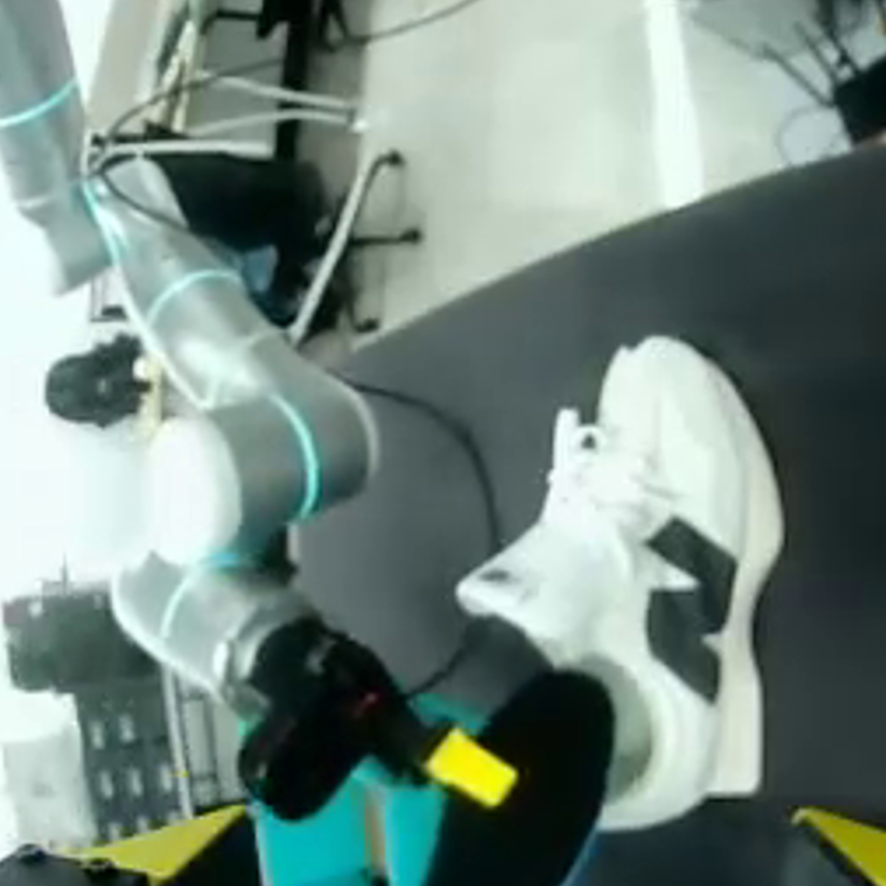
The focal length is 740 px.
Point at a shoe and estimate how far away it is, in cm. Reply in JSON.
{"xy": [646, 558], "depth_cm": 40.0}
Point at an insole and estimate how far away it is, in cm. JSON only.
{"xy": [506, 859], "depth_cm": 34.1}
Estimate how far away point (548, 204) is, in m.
1.74
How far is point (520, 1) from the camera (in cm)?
178.4
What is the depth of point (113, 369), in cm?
259.4
